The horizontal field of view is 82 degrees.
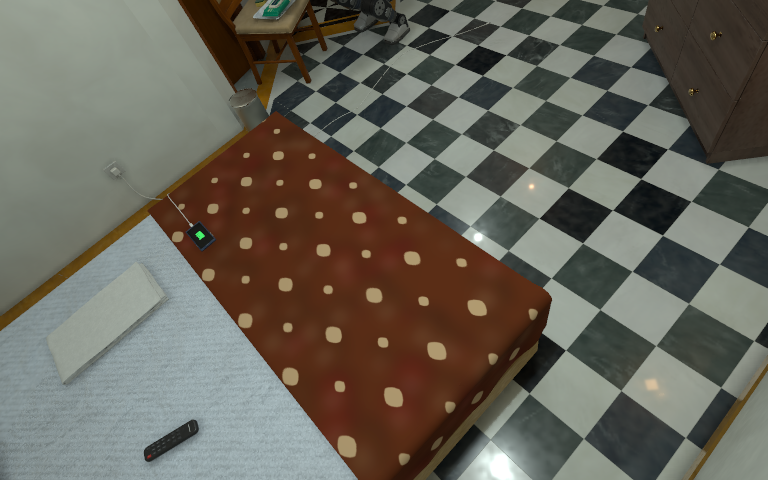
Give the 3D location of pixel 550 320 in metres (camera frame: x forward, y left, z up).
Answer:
(1.764, -0.662, -0.320)

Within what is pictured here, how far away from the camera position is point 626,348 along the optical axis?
1.64 m

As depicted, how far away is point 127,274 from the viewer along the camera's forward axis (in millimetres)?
1746

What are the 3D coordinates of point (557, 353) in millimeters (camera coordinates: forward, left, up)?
(1689, -660, -432)

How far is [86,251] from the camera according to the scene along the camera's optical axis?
104.47 inches

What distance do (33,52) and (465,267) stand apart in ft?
7.11

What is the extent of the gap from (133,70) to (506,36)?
2189 millimetres

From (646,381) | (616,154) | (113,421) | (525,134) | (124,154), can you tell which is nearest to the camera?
(113,421)

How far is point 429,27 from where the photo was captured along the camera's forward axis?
3083 millimetres

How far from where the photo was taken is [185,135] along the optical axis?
270.3 centimetres

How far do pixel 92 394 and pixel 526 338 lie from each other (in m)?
1.45

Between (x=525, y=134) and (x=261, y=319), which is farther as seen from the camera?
(x=525, y=134)

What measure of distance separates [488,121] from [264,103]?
5.087 feet

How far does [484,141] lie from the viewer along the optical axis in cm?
237.5

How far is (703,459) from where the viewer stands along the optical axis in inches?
52.54

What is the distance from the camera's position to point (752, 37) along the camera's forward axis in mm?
1547

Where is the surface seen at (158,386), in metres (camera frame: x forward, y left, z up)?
(1.459, 0.741, -0.482)

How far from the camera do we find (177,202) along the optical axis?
6.359 ft

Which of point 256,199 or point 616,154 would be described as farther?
point 616,154

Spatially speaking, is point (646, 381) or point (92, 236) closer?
point (646, 381)

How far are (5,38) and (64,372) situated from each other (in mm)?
1492

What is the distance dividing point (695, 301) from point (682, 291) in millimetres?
54

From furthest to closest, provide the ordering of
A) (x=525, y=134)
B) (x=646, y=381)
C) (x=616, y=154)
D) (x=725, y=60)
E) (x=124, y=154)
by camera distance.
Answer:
1. (x=124, y=154)
2. (x=525, y=134)
3. (x=616, y=154)
4. (x=725, y=60)
5. (x=646, y=381)
